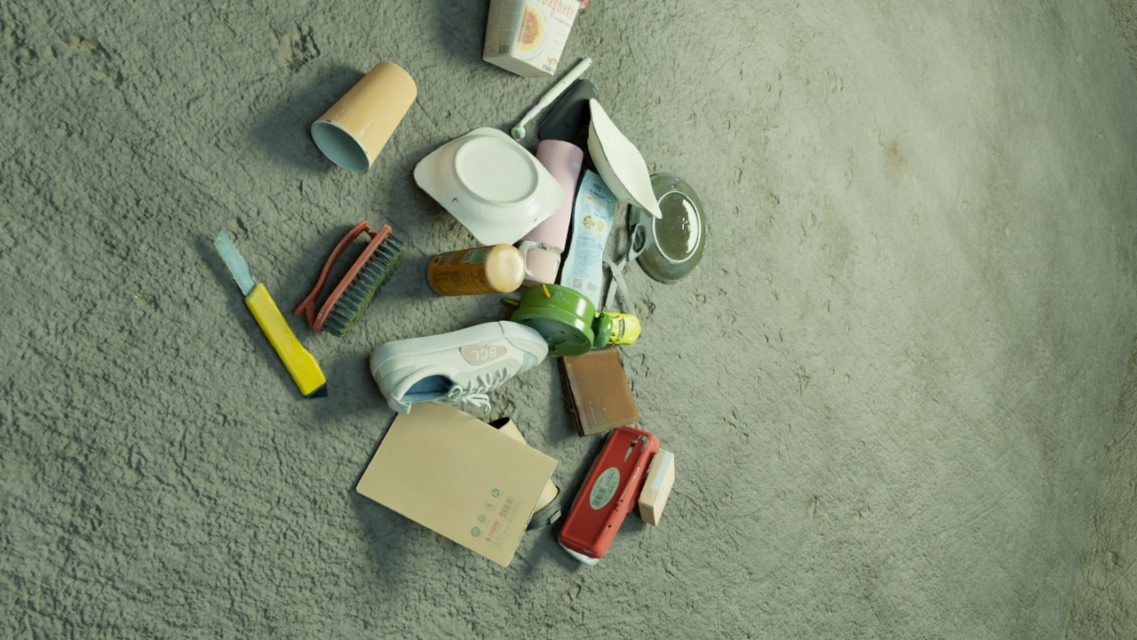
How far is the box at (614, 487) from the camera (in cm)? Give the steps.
Edge pixels: (645, 430), (573, 558)
Actual size across the line of sight ≈ 21.4 cm
Apparent size = √((645 − 573)² + (558 − 430)²) = 147 px
Focal length ≈ 820 px
Distance = focal length × actual size ÷ apparent size = 820 × 21.4 ÷ 147 = 119.4 cm
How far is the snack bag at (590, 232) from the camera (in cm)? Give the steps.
Edge pixels: (598, 174), (580, 293)
Actual size across the line of sight ≈ 17.0 cm
Apparent size = √((598 − 580)² + (293 − 174)²) = 120 px
Distance = focal length × actual size ÷ apparent size = 820 × 17.0 ÷ 120 = 116.2 cm
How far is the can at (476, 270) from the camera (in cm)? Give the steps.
Edge pixels: (426, 273), (524, 267)
Actual size across the line of sight ≈ 12.1 cm
Apparent size = √((524 − 426)² + (273 − 267)²) = 98 px
Distance = focal length × actual size ÷ apparent size = 820 × 12.1 ÷ 98 = 101.2 cm
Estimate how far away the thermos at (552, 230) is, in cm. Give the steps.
Edge pixels: (561, 140), (531, 286)
Actual size across the line of sight ≈ 20.3 cm
Apparent size = √((561 − 531)² + (286 − 140)²) = 149 px
Distance = focal length × actual size ÷ apparent size = 820 × 20.3 ÷ 149 = 111.7 cm
